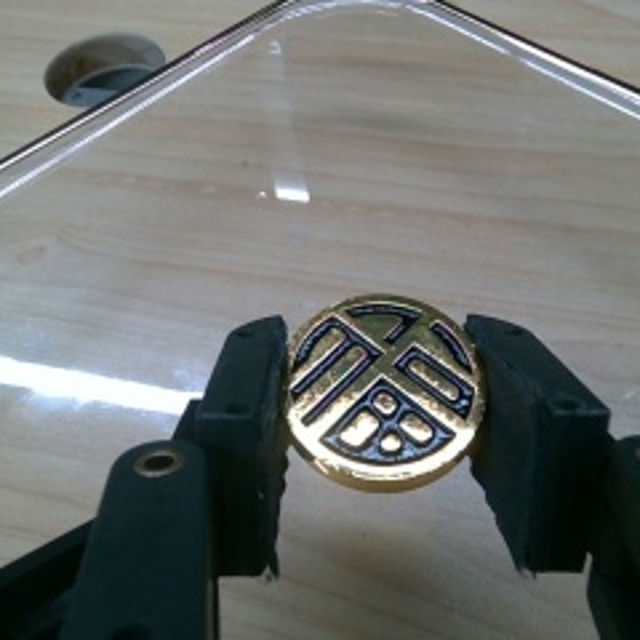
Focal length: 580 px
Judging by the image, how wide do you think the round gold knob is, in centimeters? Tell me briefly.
That'd be about 3.0 cm.
